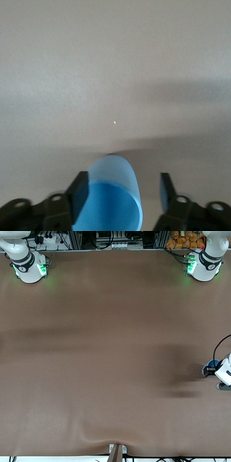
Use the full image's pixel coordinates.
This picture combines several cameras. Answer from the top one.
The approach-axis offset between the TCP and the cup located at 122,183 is 2.4cm.
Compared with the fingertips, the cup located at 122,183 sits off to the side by 0.3cm to the left.
